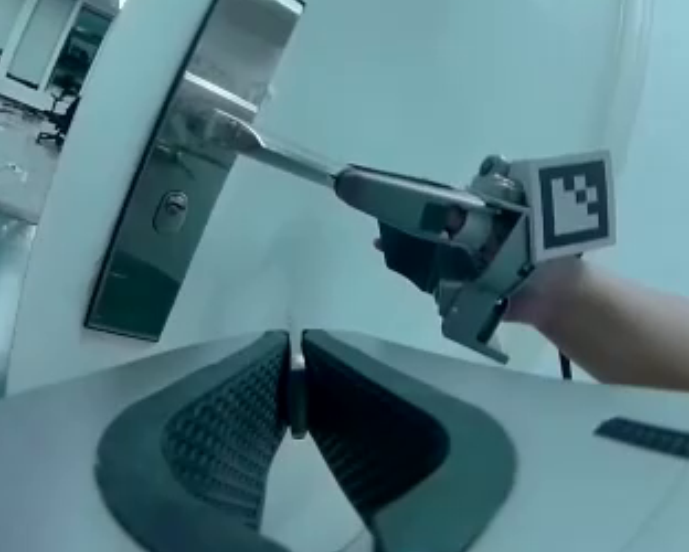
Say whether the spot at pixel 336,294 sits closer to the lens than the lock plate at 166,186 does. no
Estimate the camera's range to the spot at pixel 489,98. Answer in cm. about 39.9 cm
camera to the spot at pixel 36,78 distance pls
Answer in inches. about 104.8 in
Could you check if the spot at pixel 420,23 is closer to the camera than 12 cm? no
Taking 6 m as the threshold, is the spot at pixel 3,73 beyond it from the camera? no
